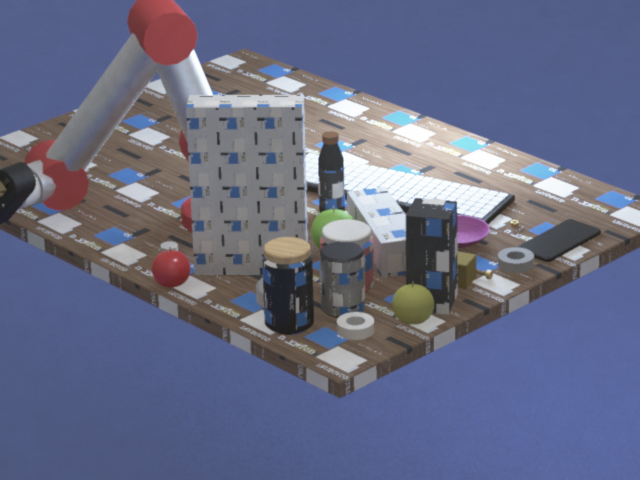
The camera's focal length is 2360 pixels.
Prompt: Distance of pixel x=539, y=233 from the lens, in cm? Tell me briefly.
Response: 419cm, roughly.

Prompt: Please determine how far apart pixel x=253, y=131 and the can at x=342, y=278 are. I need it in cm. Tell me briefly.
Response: roughly 29cm

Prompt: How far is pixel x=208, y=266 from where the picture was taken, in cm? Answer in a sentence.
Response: I'd estimate 406cm.

